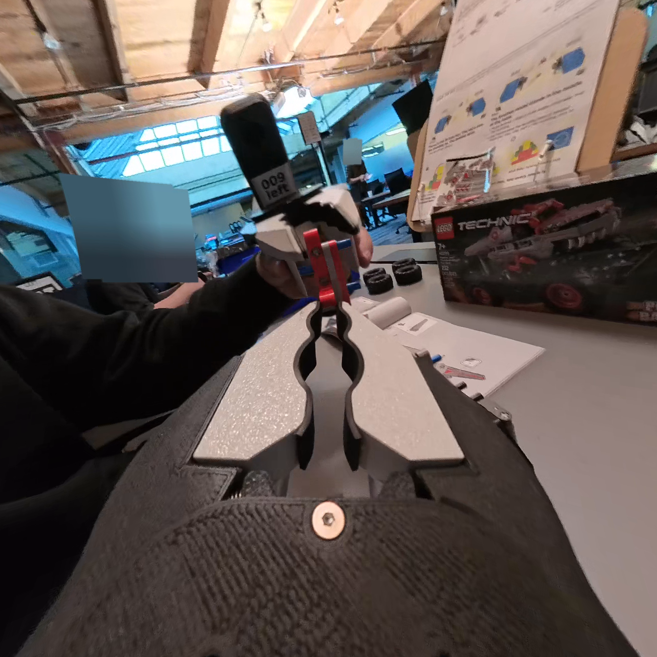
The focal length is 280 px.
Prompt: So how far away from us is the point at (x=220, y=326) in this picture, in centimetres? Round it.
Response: 35

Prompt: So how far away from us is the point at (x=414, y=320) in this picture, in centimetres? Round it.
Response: 42

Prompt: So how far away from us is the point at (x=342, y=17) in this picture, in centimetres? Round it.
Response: 443

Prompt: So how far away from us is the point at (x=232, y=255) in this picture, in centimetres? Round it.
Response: 171

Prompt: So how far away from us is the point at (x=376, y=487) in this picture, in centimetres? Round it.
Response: 21

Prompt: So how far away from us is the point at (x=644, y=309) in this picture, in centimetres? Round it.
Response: 26

